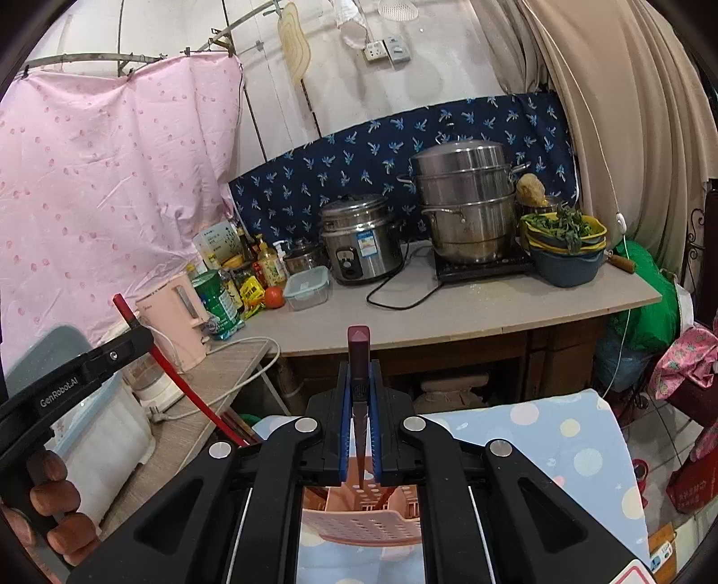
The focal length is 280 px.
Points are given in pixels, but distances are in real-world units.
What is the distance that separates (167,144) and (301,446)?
1.174 m

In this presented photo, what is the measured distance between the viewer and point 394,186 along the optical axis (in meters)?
0.994

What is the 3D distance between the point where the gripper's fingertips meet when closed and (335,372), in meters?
0.730

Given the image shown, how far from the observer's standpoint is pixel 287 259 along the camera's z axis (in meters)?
1.079

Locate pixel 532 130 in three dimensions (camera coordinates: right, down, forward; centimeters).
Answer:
(61.8, -61.6, 71.9)

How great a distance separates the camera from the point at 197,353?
2.229ft

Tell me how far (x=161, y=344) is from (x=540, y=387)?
3.777 feet

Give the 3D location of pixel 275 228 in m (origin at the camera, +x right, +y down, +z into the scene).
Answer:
(-0.394, -0.336, 1.208)

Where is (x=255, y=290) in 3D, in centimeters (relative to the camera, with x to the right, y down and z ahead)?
(-39.2, -4.1, 98.0)

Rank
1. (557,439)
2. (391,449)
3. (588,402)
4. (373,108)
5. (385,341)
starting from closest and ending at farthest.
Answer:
(391,449) → (557,439) → (588,402) → (385,341) → (373,108)

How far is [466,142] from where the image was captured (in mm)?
589

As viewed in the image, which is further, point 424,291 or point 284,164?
point 284,164

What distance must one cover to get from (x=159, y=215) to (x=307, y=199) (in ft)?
1.990

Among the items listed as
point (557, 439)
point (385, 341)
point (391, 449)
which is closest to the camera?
point (391, 449)

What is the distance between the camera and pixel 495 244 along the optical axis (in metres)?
0.675

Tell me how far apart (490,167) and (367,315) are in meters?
0.497

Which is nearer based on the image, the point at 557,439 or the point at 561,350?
the point at 557,439

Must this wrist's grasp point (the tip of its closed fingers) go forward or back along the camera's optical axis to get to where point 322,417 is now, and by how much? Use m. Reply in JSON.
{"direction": "back", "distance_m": 0.044}

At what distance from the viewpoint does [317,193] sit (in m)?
1.070

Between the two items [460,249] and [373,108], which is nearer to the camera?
[460,249]

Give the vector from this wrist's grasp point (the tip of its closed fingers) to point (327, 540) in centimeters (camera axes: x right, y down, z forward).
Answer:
(-4.7, 28.9, 14.5)

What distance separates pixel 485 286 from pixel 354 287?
1.363ft

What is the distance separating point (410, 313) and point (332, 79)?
102.3cm

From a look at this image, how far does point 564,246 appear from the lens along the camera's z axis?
1.636 feet

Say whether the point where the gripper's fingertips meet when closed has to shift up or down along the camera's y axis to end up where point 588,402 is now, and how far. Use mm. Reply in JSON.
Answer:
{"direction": "down", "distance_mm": 129}

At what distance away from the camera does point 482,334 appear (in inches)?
21.44

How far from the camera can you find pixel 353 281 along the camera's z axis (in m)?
0.892
